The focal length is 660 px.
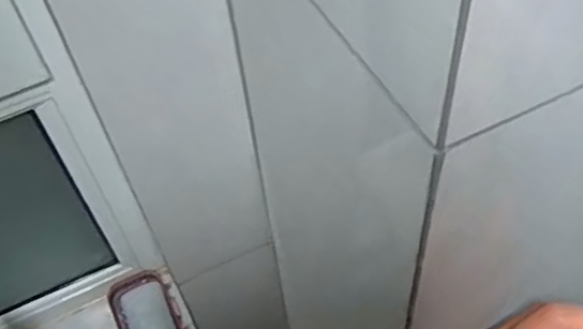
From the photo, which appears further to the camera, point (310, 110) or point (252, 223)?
point (252, 223)

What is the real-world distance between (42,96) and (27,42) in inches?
2.81

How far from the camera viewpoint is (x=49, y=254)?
0.815 metres

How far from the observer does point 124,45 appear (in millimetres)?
425

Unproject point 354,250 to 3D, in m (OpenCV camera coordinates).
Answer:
(0.064, 0.087, 0.667)

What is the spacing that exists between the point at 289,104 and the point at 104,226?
38.5cm

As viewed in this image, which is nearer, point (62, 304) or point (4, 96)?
point (4, 96)

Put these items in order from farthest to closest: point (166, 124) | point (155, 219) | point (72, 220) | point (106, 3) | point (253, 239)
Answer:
point (72, 220)
point (253, 239)
point (155, 219)
point (166, 124)
point (106, 3)

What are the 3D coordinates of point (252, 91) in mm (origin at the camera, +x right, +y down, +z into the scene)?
(-30, -55, 503)

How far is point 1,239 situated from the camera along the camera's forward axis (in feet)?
2.569

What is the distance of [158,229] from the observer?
596 mm

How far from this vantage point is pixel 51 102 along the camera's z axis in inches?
24.77

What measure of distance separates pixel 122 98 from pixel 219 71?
2.77 inches

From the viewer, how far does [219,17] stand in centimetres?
44.6

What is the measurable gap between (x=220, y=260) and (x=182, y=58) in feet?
0.853

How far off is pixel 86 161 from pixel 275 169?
10.09 inches

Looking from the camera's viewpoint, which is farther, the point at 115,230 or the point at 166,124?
the point at 115,230

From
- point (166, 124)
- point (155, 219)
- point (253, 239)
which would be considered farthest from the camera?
point (253, 239)

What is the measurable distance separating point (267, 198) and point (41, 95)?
9.05 inches

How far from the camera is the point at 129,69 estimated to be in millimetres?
440

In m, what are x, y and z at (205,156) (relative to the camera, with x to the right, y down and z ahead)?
(-0.070, -0.006, 0.539)

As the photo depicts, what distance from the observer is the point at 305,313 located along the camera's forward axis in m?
0.708

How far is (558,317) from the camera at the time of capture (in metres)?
0.394
